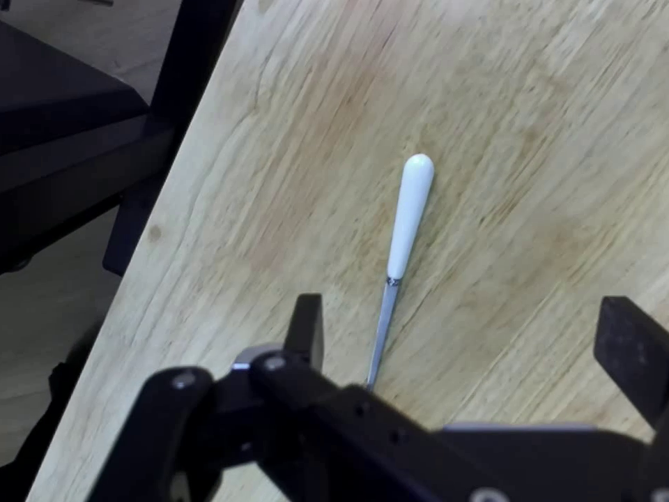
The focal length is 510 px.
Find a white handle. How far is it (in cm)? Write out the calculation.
Pixel: (418, 166)
Endpoints: (399, 278), (421, 154)
Size in pixels = √((421 - 399)² + (278 - 154)²) = 126 px
True size ≈ 6.0 cm
Distance = focal length × true size / size in pixels = 510 × 6.0 / 126 = 24.3 cm
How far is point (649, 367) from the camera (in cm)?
13.1
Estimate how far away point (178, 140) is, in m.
0.908
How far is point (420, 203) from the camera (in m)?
0.235
